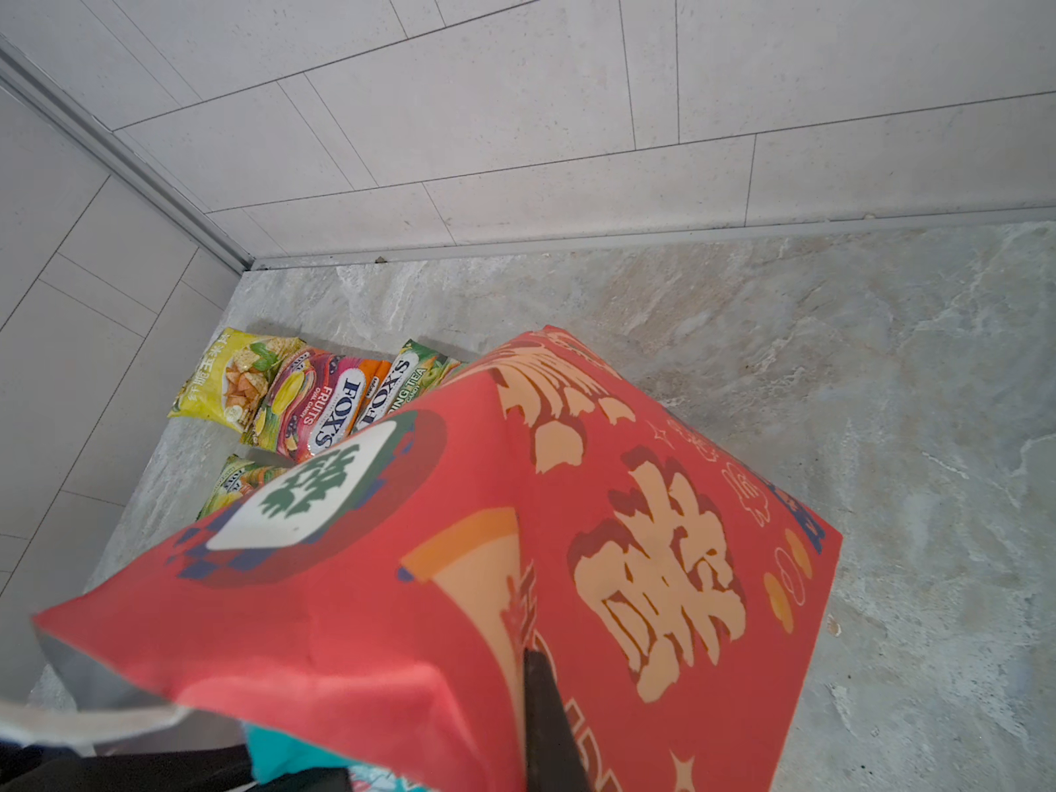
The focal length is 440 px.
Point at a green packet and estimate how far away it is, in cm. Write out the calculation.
Pixel: (419, 367)
Opposite edges: (356, 421), (436, 351)
Size in pixels = √((436 − 356)² + (421 − 351)²) = 106 px
Real size ≈ 10.6 cm
Distance = focal length × real size ÷ size in pixels = 440 × 10.6 ÷ 106 = 44.0 cm
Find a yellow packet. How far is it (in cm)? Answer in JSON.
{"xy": [226, 389], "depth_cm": 53.1}
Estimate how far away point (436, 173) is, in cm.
48.2
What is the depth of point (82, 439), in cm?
59.8
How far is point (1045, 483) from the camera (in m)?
0.277
